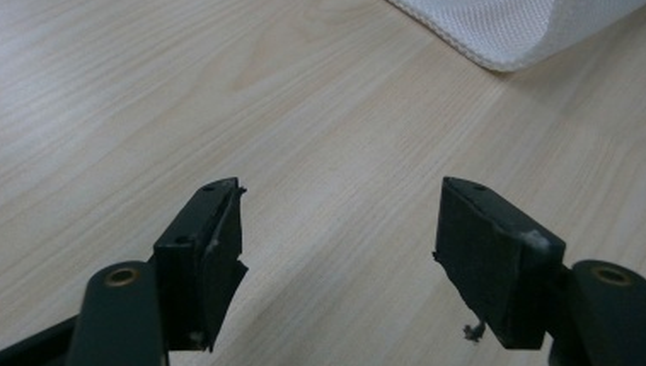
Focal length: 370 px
Comparing how far the spot at pixel (478, 339) and the cloth at (503, 12) are from the camera, the farther is the cloth at (503, 12).
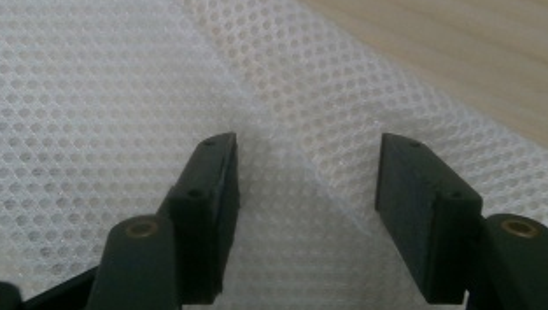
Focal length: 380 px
Comparing how far the spot at pixel (107, 20) and the spot at pixel (456, 186) are from the camera, the farther is the spot at pixel (107, 20).
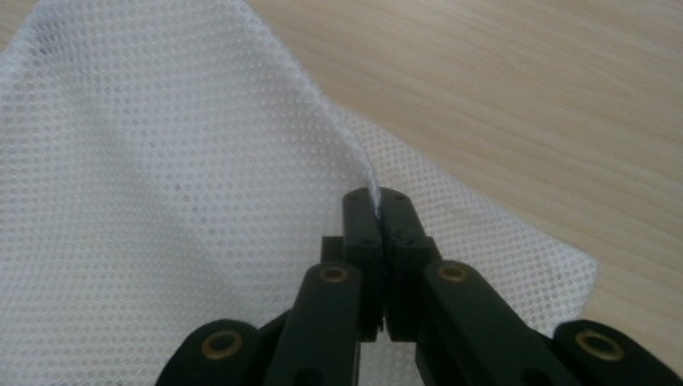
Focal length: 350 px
Comparing how far the spot at pixel (643, 127) and the spot at pixel (100, 258) are from the camera, the farther is the spot at pixel (643, 127).
